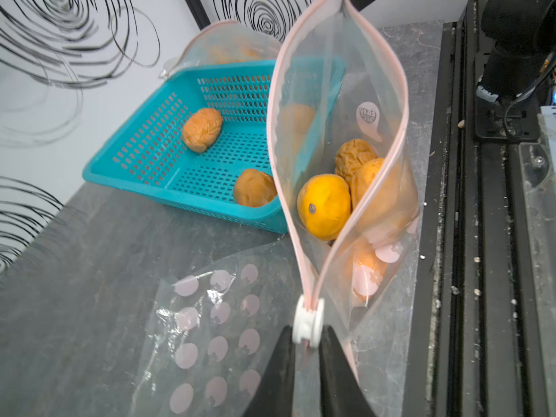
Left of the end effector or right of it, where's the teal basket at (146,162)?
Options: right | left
left
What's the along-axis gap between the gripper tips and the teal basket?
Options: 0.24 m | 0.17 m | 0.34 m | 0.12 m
0.34 m
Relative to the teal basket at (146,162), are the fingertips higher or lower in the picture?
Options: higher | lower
lower
